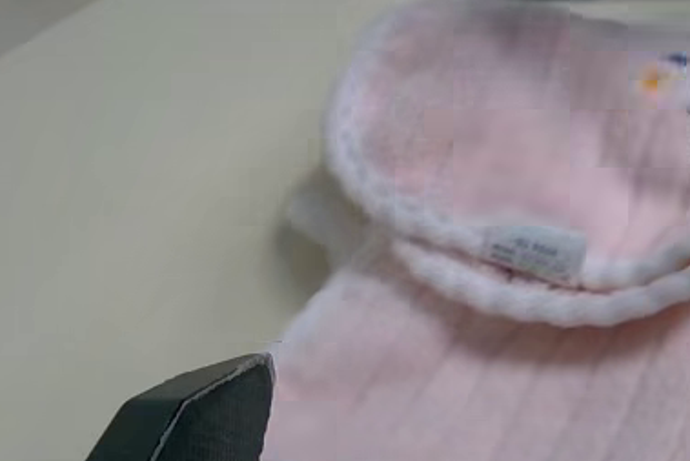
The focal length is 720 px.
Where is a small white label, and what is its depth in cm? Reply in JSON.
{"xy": [548, 254], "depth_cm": 17.1}
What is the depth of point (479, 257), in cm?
17.5
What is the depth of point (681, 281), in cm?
16.0
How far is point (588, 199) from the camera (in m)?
0.196
